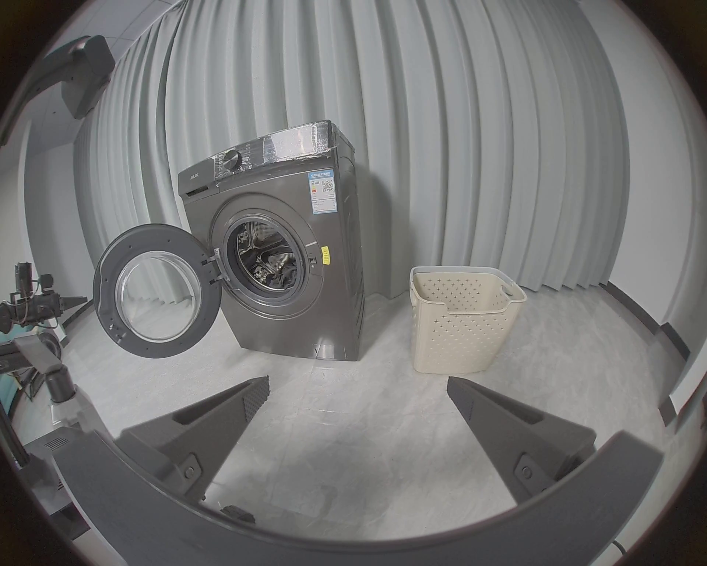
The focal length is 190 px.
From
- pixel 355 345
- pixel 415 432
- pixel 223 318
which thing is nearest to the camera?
pixel 415 432

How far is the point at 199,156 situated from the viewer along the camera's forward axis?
34.91 inches

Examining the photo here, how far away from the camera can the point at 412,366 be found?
0.736 metres

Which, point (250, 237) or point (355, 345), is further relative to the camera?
point (250, 237)

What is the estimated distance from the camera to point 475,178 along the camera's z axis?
823mm

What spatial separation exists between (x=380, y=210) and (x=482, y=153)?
25.42 inches

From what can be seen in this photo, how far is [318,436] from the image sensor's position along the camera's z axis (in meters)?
0.513

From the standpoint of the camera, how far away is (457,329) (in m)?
0.564

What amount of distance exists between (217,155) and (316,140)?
13.22 inches

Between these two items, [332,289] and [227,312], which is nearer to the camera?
[332,289]

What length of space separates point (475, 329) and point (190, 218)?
3.532 feet

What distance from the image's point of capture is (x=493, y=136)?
0.696m

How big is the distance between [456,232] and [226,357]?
1402mm

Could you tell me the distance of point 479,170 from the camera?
2.667 ft

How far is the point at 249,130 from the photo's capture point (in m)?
0.825

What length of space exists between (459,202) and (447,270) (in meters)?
0.457

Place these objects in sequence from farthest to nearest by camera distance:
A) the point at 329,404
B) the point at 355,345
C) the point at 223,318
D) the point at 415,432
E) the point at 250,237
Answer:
the point at 223,318 > the point at 250,237 > the point at 355,345 > the point at 329,404 > the point at 415,432

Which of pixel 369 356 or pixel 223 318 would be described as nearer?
pixel 369 356

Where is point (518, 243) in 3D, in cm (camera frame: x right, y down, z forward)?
(100.2, -24.1, 92.7)

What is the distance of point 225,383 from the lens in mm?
696

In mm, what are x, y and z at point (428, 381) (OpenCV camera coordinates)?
(290, 382, 660)

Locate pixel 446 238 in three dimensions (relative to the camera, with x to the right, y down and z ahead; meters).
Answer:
(0.529, -0.251, 1.012)

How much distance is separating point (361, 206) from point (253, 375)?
3.204 ft
